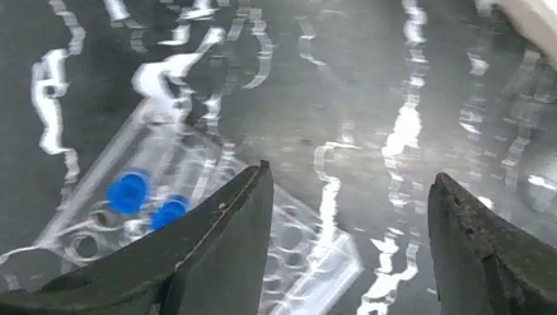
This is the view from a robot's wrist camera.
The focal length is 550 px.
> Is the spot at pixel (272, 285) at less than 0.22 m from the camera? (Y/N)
N
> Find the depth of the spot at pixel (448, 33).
0.273 m
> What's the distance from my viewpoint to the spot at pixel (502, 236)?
0.092 m
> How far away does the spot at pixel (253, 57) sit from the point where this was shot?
0.274 m
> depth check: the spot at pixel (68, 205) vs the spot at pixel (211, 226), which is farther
The spot at pixel (68, 205)
